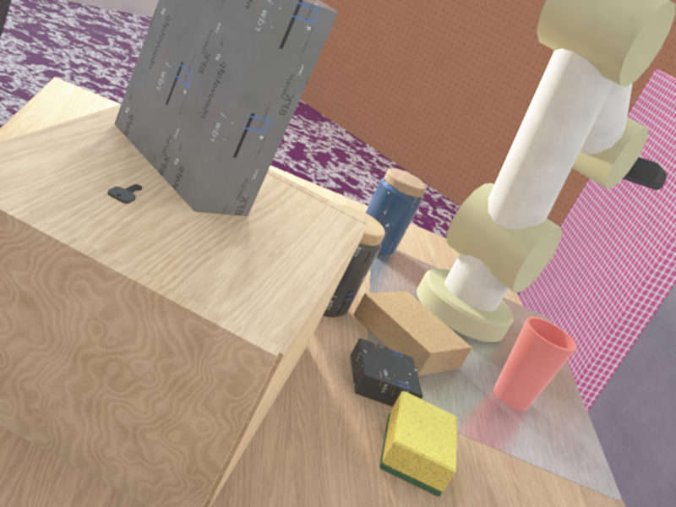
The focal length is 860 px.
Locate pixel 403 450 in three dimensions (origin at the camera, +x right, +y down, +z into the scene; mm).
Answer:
(62, 187, 809)

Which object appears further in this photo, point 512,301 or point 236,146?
point 512,301

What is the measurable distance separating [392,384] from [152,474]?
344 mm

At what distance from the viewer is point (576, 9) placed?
0.986 meters

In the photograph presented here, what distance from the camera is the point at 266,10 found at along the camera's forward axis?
677 mm

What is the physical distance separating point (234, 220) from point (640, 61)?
1.809 ft

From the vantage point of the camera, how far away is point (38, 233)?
595mm

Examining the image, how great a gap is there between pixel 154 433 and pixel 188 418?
3.1 cm

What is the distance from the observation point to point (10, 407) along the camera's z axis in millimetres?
647

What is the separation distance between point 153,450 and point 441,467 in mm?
300

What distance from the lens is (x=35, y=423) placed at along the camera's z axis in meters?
0.646

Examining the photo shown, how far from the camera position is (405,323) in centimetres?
104.8

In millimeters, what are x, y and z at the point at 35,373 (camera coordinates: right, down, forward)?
(-224, 88, 632)

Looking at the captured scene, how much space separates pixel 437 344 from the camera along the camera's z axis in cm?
103.5

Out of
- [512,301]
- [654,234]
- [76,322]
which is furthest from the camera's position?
[654,234]

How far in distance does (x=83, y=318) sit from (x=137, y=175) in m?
0.183

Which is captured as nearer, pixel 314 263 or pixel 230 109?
pixel 230 109

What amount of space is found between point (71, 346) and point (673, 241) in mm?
2120

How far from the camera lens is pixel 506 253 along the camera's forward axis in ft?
3.730

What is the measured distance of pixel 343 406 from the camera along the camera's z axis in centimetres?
88.9

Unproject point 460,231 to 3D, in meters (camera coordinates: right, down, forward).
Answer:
(0.168, -0.031, 1.176)

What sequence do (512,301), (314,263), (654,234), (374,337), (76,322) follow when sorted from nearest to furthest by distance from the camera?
(76,322) < (314,263) < (374,337) < (512,301) < (654,234)
